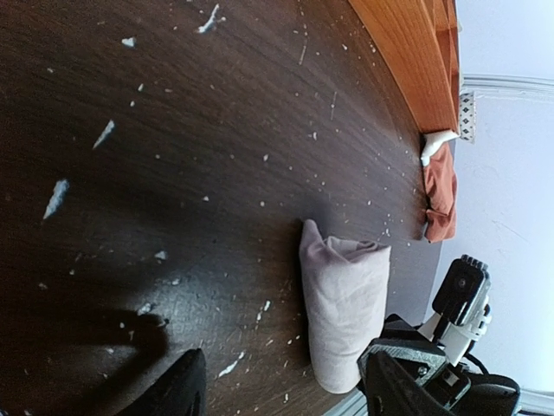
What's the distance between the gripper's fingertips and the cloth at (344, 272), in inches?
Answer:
~2.4 inches
